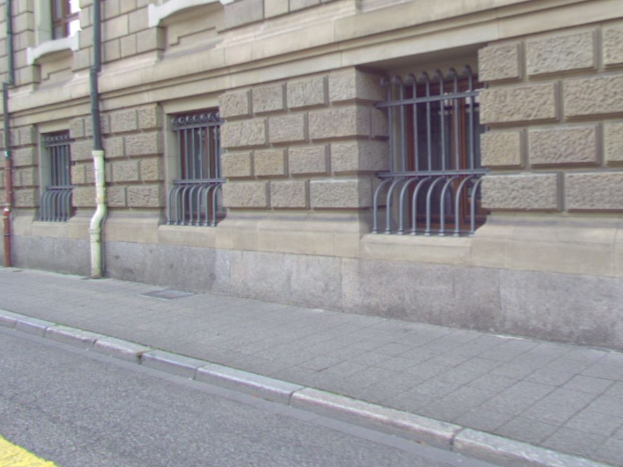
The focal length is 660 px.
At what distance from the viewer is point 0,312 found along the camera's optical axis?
9.22 meters

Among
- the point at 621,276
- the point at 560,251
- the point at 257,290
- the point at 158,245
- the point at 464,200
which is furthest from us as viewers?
the point at 158,245

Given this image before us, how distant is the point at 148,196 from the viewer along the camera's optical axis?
10439 millimetres

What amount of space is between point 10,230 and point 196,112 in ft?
19.7

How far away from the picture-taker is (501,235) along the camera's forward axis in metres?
5.89

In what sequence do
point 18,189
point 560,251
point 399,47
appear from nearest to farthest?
point 560,251
point 399,47
point 18,189

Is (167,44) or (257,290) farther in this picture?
(167,44)

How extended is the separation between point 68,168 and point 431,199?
7.67m

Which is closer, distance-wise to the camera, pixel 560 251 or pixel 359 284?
pixel 560 251

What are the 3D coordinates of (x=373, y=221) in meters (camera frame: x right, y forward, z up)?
(0.70, 7.38, 0.13)

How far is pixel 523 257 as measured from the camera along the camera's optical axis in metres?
5.72

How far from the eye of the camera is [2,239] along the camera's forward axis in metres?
14.4

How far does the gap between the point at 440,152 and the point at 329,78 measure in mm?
1733

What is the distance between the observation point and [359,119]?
23.6 ft

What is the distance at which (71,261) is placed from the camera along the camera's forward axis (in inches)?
479

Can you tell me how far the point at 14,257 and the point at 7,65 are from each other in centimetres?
378

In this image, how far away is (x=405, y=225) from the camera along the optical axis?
6862mm

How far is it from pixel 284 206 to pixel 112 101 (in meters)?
4.42

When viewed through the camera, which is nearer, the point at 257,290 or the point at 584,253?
the point at 584,253

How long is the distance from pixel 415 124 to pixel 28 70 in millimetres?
9016

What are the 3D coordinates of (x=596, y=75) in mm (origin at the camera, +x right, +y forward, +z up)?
(2350, 5140, 1267)

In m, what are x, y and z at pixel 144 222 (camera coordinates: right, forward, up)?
(-2.48, 10.51, 0.18)

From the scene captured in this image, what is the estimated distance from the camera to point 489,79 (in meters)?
6.77
